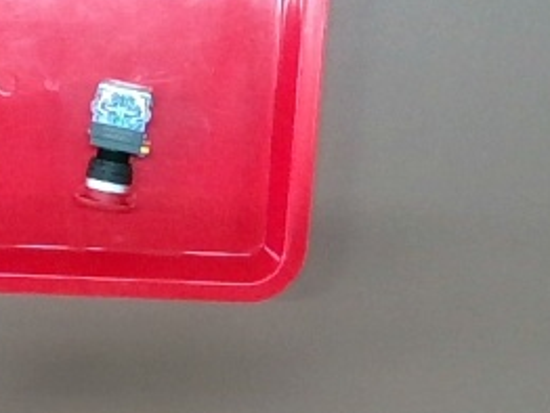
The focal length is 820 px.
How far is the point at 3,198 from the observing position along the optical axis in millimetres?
521

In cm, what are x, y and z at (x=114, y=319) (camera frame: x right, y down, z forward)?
(-11.0, 7.8, 54.7)

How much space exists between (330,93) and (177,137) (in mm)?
102

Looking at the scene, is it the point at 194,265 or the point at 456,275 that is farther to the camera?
the point at 456,275

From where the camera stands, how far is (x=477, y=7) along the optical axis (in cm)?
54.8

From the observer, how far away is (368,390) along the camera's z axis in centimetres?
58.3

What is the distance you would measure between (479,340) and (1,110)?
1.186ft

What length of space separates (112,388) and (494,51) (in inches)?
13.23

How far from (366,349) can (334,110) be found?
166mm

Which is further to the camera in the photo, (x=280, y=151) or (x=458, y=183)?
(x=458, y=183)

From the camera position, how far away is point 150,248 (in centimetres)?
54.1

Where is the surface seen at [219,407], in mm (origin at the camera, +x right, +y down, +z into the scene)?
(-40, 143, 568)

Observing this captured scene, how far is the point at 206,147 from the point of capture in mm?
537

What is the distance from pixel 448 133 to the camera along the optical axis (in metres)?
0.559

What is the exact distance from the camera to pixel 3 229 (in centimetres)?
52.4

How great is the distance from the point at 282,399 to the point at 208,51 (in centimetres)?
24.4

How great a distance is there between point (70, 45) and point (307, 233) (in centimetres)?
19.2

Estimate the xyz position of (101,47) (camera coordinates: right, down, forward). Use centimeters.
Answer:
(-11.0, -10.1, 51.5)

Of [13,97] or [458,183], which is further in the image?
[458,183]

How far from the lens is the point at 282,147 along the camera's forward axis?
529 millimetres

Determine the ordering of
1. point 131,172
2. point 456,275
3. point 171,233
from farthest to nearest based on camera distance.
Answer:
1. point 456,275
2. point 171,233
3. point 131,172

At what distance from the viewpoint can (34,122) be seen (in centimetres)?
51.7

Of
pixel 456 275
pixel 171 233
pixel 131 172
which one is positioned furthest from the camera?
pixel 456 275
